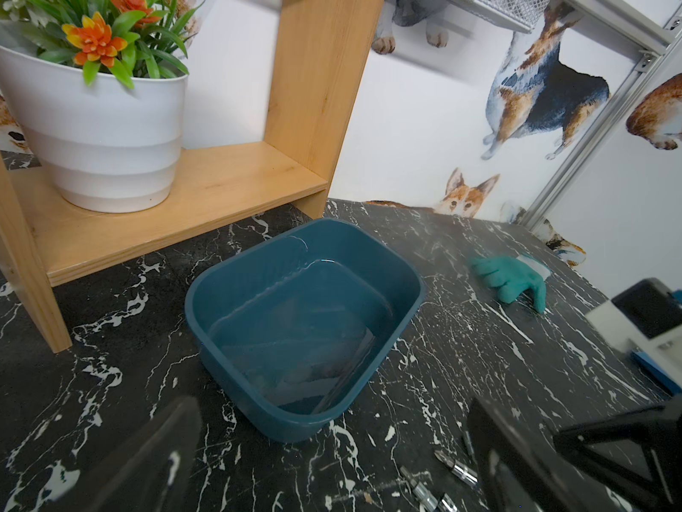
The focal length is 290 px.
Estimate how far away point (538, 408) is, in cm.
33.5
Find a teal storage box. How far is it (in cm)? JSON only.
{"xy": [300, 312], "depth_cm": 33.4}
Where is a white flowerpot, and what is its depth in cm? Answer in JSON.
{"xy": [104, 134], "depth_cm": 20.8}
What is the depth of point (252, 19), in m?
0.411
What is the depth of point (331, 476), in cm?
22.5
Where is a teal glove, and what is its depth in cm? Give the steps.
Position in the image: (508, 274)
Opposite edges: (473, 269), (545, 290)
Apparent span = √((545 − 473)² + (290 − 269)²) = 75 px
Actual span ≈ 12.7 cm
Depth = focal length × actual span / apparent span = 290 × 12.7 / 75 = 49.1 cm
